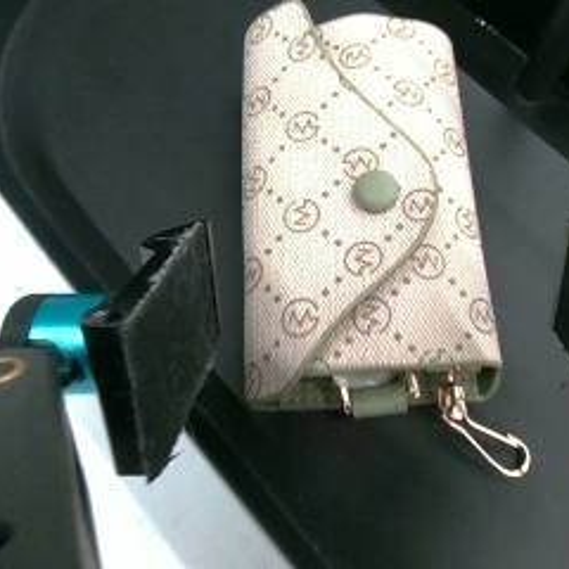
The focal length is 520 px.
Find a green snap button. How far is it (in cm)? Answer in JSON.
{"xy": [375, 186], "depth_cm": 11.8}
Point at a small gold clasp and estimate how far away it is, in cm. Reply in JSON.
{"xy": [451, 404], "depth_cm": 12.3}
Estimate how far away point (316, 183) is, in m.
0.122
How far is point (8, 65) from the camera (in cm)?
16.2
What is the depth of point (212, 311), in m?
0.103
